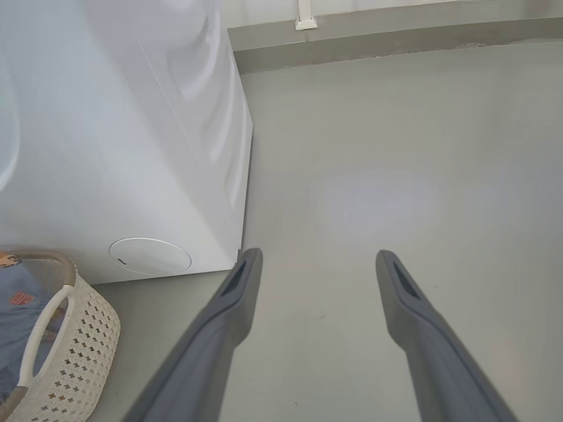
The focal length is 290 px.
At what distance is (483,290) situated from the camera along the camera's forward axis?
1.208 ft

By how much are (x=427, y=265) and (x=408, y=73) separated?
0.630 metres

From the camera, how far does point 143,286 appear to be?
481 mm

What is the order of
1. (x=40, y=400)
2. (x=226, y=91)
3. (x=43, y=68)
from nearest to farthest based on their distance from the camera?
(x=43, y=68) → (x=40, y=400) → (x=226, y=91)

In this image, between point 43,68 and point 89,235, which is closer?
point 43,68

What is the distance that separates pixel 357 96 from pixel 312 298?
0.570 metres

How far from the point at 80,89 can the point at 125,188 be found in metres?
0.106

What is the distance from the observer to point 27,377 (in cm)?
27.5

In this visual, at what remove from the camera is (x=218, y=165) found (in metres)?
0.413

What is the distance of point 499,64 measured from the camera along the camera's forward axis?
2.444ft

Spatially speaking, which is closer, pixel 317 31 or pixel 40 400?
pixel 40 400

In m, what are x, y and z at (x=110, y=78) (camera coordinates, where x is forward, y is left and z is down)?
(0.218, 0.124, -0.096)

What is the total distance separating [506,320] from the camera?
0.337 meters

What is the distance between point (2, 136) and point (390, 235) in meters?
0.479

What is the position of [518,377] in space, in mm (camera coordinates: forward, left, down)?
(297, -268, 190)

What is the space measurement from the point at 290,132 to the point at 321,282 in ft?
1.316

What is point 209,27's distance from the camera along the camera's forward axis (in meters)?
0.437

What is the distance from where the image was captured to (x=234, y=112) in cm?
52.3

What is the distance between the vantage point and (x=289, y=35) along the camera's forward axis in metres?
0.879

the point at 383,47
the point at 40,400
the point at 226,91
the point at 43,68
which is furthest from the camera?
the point at 383,47

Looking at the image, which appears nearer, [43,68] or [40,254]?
[43,68]

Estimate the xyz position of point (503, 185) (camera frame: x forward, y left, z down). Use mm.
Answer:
(474, -392, -45)

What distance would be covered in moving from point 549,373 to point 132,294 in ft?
1.871
